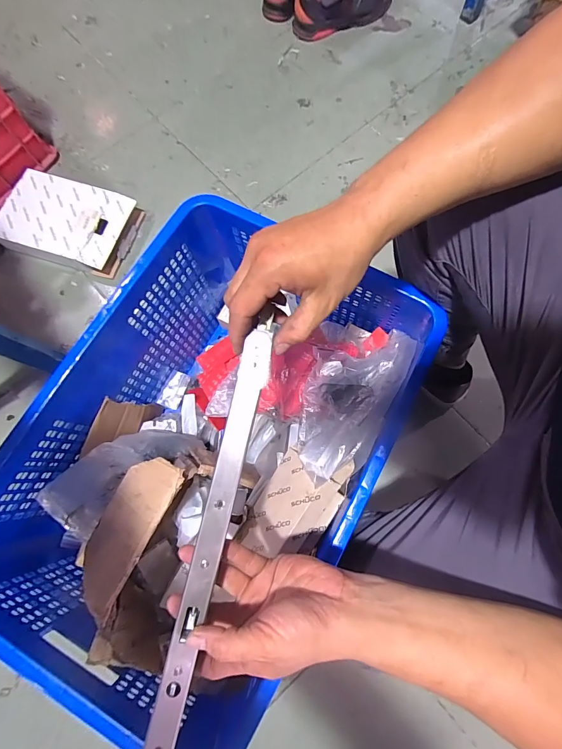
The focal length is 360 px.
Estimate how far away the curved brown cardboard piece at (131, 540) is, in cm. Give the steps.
Endpoints: (170, 462), (88, 609)
Real size ~ 20.9 cm
Size in the image = sqrt((170 - 88)**2 + (609 - 462)**2) = 168 px
Depth = focal length * real size / size in the image = 360 * 20.9 / 168 = 44.8 cm
